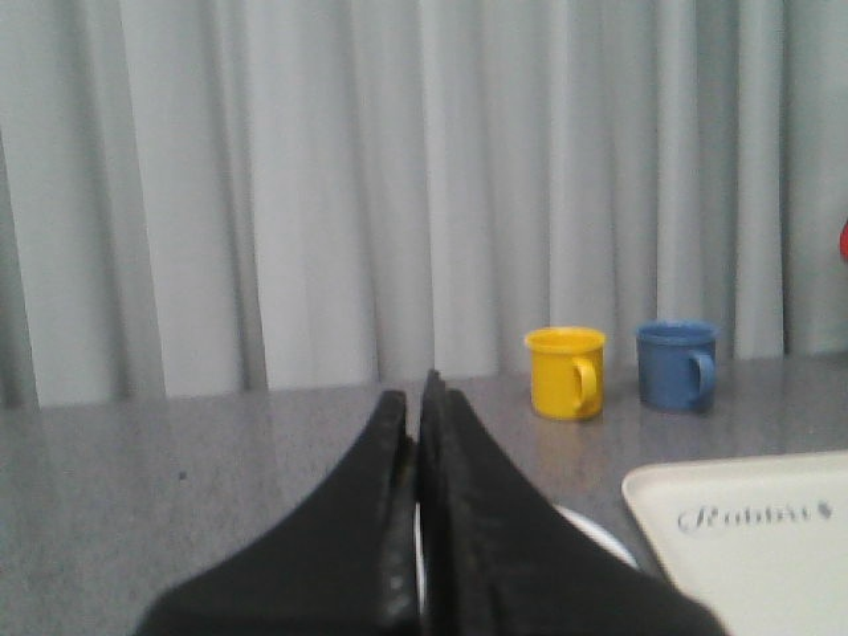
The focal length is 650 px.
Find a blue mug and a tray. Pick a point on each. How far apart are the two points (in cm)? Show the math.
Blue mug: pixel (676, 347), depth ≈ 58.7 cm
Tray: pixel (746, 533), depth ≈ 39.2 cm
Difference across the image ≈ 9.9 cm
Depth difference = 58.7 − 39.2 = 19.5 cm
Distance = √(difference across the image² + depth difference²) = √(9.9² + 19.5²) = 21.9 cm
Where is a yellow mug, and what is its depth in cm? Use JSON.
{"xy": [566, 354], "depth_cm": 58.4}
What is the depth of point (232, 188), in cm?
74.1
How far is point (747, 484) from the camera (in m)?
0.451
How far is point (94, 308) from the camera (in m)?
0.748
